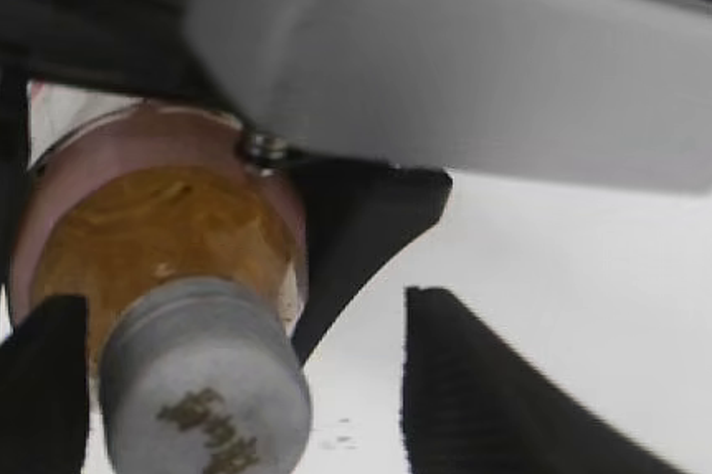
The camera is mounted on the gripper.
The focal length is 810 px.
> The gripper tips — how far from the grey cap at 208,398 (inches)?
0.6 inches.
